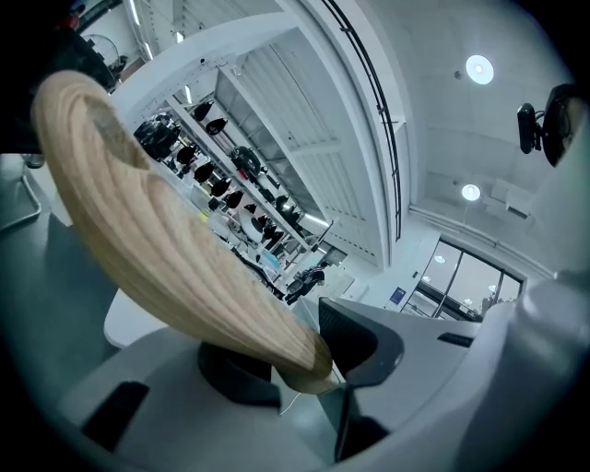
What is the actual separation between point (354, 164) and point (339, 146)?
12.62 inches

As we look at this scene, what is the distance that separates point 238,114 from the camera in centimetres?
103.7

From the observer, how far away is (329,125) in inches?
66.85

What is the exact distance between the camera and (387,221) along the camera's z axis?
2.516 metres

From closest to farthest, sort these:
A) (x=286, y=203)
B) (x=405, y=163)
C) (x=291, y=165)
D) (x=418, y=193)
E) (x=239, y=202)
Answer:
(x=291, y=165) → (x=239, y=202) → (x=286, y=203) → (x=405, y=163) → (x=418, y=193)

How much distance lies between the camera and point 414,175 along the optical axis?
10.801 feet

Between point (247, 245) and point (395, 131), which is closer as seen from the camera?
point (247, 245)

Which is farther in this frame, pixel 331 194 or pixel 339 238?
pixel 339 238

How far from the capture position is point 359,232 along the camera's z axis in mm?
3921

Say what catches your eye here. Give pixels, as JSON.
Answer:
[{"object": "wooden handle", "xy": [174, 249]}]

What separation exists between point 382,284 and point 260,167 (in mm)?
4432

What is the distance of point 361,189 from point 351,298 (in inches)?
124.31

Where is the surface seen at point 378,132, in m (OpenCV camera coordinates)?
(0.991, -1.238, 1.330)

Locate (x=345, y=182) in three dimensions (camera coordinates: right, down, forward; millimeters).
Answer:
(944, -1014, 2550)

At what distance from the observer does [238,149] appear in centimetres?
100.5

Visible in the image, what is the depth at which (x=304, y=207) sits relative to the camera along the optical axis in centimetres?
204.6

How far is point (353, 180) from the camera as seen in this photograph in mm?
2329

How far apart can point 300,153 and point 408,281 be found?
4531mm
